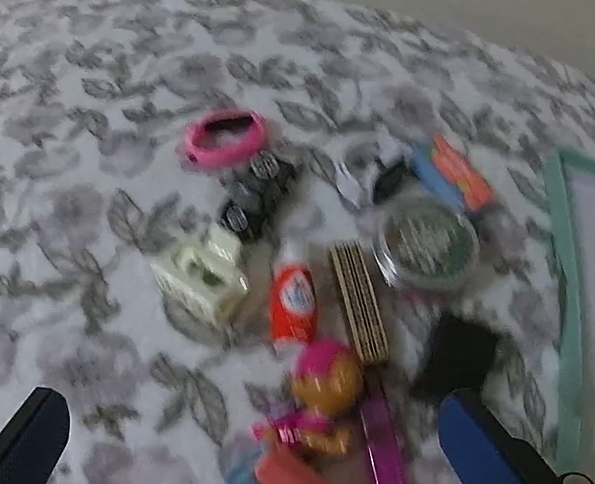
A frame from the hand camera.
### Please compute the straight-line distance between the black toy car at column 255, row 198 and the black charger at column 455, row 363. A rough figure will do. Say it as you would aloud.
One hundred sixty-five millimetres.

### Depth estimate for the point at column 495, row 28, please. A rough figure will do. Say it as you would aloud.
Four hundred seventy-one millimetres.

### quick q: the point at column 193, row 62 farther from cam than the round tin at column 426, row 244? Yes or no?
Yes.

